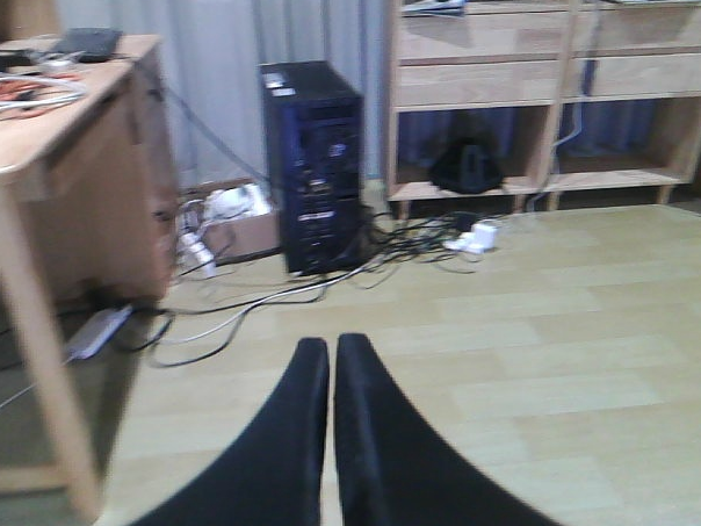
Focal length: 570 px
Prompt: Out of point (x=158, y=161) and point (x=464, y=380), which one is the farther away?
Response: point (x=158, y=161)

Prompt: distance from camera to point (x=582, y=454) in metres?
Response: 1.29

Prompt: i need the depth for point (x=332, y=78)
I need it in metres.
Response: 1.84

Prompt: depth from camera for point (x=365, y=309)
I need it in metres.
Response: 1.75

